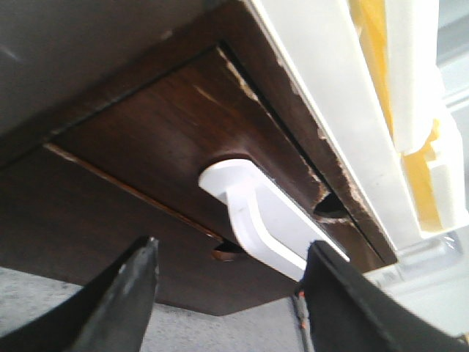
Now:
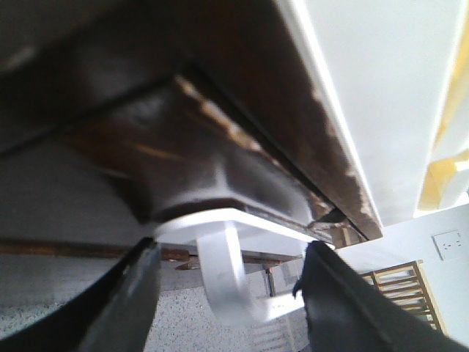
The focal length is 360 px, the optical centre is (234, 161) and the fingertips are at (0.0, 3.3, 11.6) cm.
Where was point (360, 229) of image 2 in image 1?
[366, 234]
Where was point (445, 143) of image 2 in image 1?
[399, 134]
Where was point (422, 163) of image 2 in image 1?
[389, 152]
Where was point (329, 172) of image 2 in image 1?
[304, 130]
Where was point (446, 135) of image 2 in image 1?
[396, 124]
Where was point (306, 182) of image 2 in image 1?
[294, 143]
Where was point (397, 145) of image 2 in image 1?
[359, 127]
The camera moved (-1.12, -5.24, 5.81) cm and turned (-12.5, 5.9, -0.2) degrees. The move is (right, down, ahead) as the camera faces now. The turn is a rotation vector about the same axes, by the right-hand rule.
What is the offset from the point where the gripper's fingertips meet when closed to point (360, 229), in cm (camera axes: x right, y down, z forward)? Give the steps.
Same point in image 1: (366, 234)
Lens distortion: small
Corrected for the turn = (366, 234) rotated by (12.5, -5.9, 0.2) degrees = (323, 154)
Disparity in y = 154 - 229 = -75 px
Pixels from centre = 154 - 161 = -7 px
Depth = (focal length × move down - pixels from centre × move ahead) / disparity = (360 × (-5.24) - (-7) × 5.81) / (-75) = (-1886.4 - (-40.67)) / (-75) = -1845.73 / (-75) = 24.6 cm
Right of the camera = (x - centre x) × depth / focal length = (360 - 234) × 24.6 / 360 = 8.6 cm
Down from the camera = (y - centre y) × depth / focal length = (229 - 161) × 24.6 / 360 = 4.6 cm
From the fingertips = (right, down, depth) - fingertips = (8.6, 4.6, 24.6) - (0.0, 3.3, 11.6) = (8.6, 1.3, 13.0) cm
Between the fingers? no
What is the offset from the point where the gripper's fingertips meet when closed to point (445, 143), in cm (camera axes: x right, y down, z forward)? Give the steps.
Same point in image 1: (399, 134)
Lens distortion: small
Corrected for the turn = (399, 134) rotated by (12.5, -5.9, 0.2) degrees = (362, 56)
Disparity in y = 56 - 143 = -87 px
Pixels from centre = 56 - 161 = -105 px
Depth = (focal length × move down - pixels from centre × move ahead) / disparity = (360 × (-5.24) - (-105) × 5.81) / (-87) = (-1886.4 - (-610.05)) / (-87) = -1276.35 / (-87) = 14.7 cm
Right of the camera = (x - centre x) × depth / focal length = (445 - 234) × 14.7 / 360 = 8.6 cm
Down from the camera = (y - centre y) × depth / focal length = (143 - 161) × 14.7 / 360 = -0.7 cm
From the fingertips = (right, down, depth) - fingertips = (8.6, -0.7, 14.7) - (0.0, 3.3, 11.6) = (8.6, -4.0, 3.1) cm
Between the fingers? no
